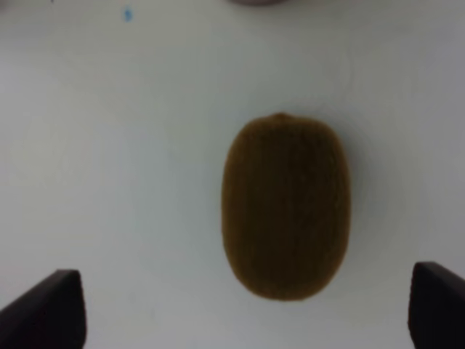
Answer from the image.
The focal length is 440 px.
The along-axis distance from the fingertips to the kiwi at (286, 189) works out to two inches.
In the photo, the kiwi at (286, 189) is found to the right of the gripper.
